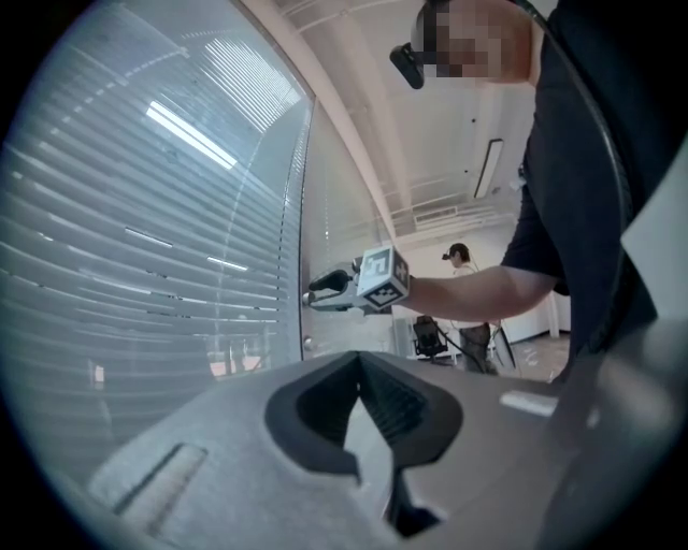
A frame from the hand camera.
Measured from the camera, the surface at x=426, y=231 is 3.017m away.
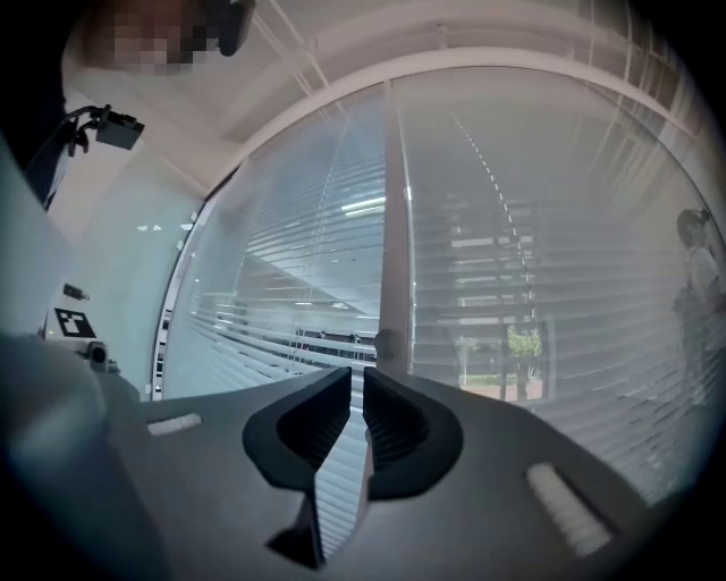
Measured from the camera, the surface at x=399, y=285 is 0.192m away.
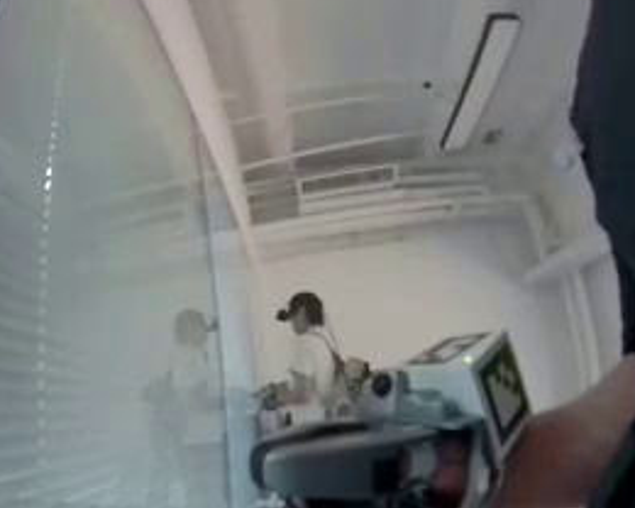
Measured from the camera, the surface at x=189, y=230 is 1.103m away.
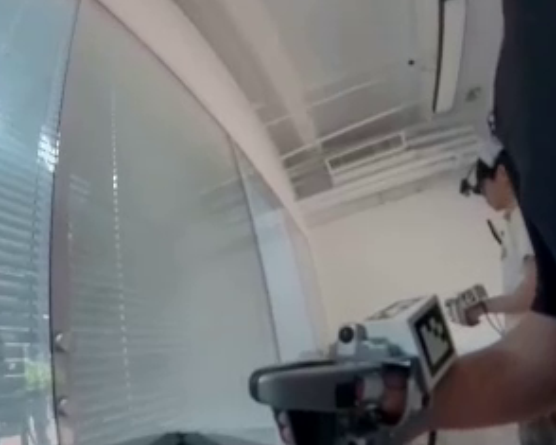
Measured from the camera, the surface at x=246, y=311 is 1.047m away.
